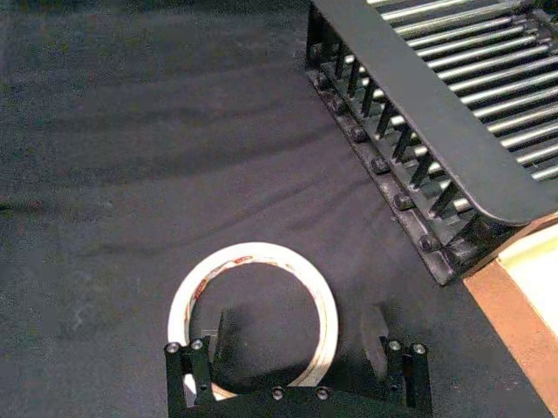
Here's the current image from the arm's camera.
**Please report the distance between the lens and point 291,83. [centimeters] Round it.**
30 cm

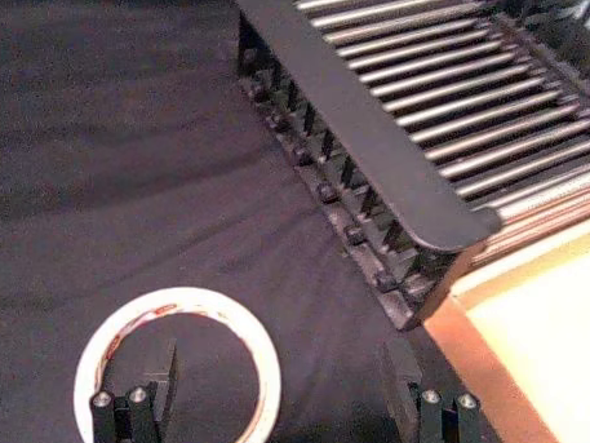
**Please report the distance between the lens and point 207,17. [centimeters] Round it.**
41 cm

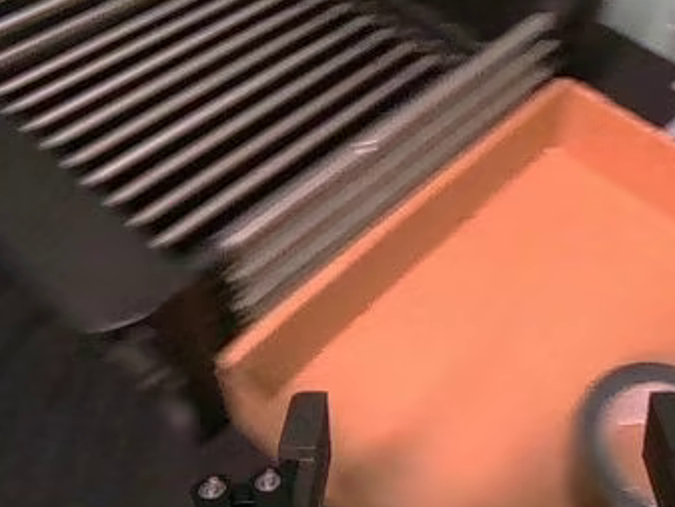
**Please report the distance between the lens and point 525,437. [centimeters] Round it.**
28 cm

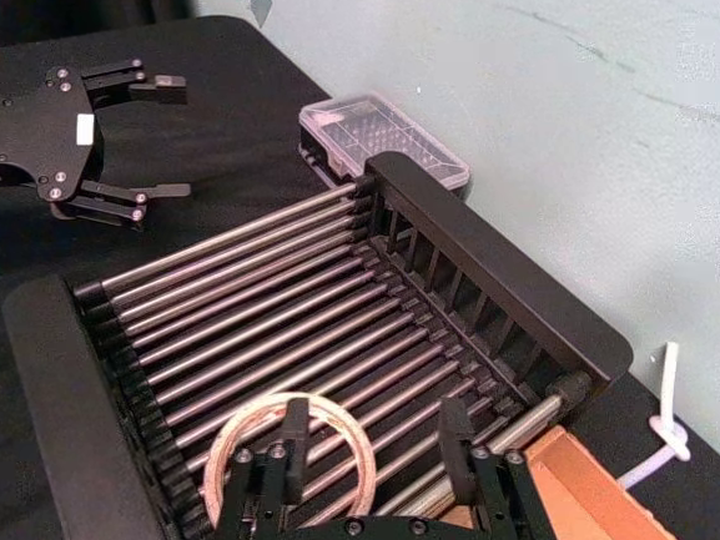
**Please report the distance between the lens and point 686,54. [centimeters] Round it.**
25 cm

